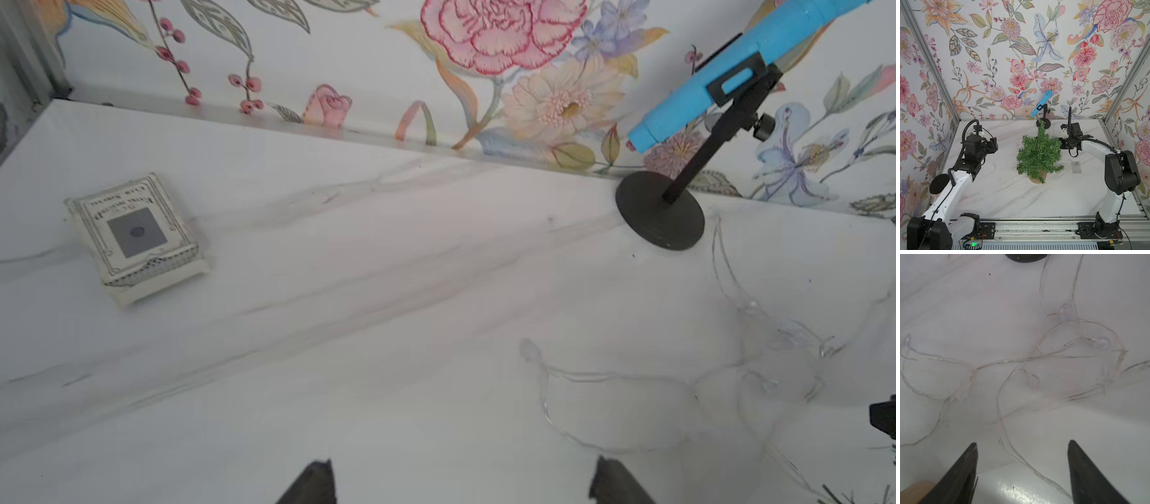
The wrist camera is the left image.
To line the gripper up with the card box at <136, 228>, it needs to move twenty-six centimetres to the left.
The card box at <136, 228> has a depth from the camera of thirty-four centimetres.
